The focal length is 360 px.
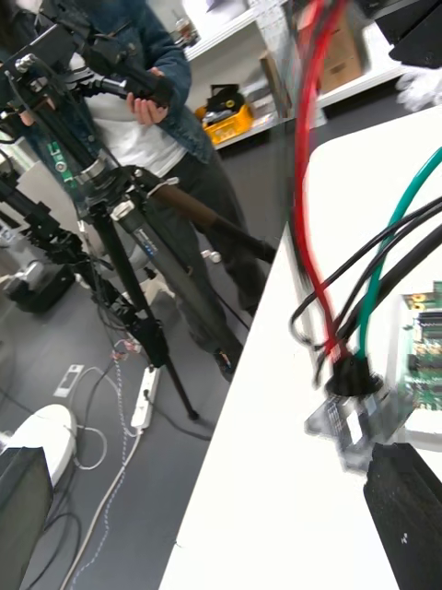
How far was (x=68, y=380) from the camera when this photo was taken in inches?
94.15

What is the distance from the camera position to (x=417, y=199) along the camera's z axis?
620 mm

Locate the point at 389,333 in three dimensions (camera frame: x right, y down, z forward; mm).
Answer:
(157, 36, 329)

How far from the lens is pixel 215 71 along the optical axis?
9.407ft

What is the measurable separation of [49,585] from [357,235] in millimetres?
1804

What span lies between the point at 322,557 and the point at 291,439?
0.427ft

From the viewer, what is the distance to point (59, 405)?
219.6 cm

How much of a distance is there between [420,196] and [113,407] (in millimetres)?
1820

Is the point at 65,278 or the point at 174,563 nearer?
the point at 174,563

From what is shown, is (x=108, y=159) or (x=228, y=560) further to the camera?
(x=108, y=159)

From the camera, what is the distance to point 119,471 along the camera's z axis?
1.660m

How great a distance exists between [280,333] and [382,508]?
19.75 inches

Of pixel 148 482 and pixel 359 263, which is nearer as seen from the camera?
pixel 359 263

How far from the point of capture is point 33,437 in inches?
81.24

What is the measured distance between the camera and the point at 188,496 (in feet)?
4.591

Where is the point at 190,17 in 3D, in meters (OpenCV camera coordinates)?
(-0.183, -1.823, 2.360)

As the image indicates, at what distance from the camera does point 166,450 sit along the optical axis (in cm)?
160.5
